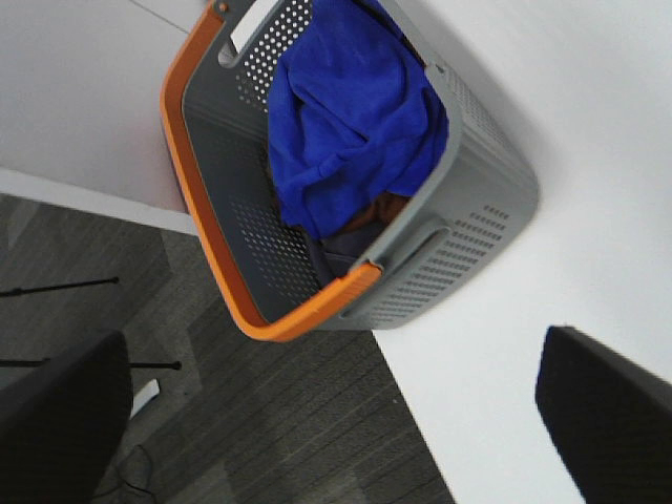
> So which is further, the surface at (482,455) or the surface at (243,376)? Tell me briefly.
The surface at (243,376).
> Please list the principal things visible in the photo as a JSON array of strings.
["basket", "blue cloth", "dark cloth", "brown cloth", "white table", "grey floor", "black gripper fingers"]
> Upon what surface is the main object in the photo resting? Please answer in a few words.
A white tabletop
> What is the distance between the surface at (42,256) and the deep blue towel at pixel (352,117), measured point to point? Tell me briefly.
Best guess: 293.6 cm.
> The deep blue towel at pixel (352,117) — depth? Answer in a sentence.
It's about 57.4 cm away.
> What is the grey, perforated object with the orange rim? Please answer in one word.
Basket
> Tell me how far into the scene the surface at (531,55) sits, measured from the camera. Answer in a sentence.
It's roughly 52.6 cm from the lens.
